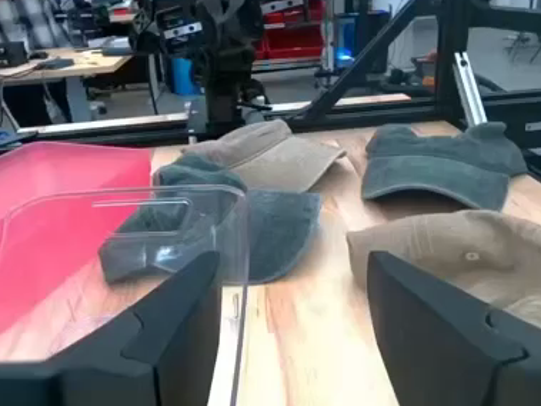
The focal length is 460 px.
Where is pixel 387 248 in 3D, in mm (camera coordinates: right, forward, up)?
(89, 359, -34)

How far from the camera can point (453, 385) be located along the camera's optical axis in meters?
0.070

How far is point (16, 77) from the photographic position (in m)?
1.881

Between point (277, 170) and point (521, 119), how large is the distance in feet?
1.562

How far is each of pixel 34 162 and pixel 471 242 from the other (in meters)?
0.517

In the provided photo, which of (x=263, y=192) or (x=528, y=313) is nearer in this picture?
(x=528, y=313)

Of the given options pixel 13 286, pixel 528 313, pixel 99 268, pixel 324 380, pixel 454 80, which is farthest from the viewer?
pixel 454 80

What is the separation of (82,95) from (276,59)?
3044 millimetres

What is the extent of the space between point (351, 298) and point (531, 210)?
24.5 cm

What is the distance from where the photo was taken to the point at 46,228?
386mm

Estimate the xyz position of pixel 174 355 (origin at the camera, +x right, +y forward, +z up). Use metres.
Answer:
(-0.014, 0.067, -0.022)

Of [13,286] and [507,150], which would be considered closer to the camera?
[13,286]

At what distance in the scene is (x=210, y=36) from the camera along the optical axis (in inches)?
21.37

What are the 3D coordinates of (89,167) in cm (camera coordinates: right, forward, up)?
(-22.8, 57.2, 4.4)

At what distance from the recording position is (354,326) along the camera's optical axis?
0.353 m

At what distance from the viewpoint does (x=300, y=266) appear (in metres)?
0.424

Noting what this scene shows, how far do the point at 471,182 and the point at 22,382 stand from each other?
0.511m

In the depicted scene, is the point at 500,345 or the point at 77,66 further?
the point at 77,66

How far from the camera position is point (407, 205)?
1.691 feet

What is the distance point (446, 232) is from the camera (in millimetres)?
346

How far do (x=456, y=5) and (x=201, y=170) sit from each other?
46.6cm

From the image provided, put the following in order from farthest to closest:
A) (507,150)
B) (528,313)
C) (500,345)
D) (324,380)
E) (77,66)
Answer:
(77,66)
(507,150)
(324,380)
(528,313)
(500,345)

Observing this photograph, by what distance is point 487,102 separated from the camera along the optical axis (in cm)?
79.0
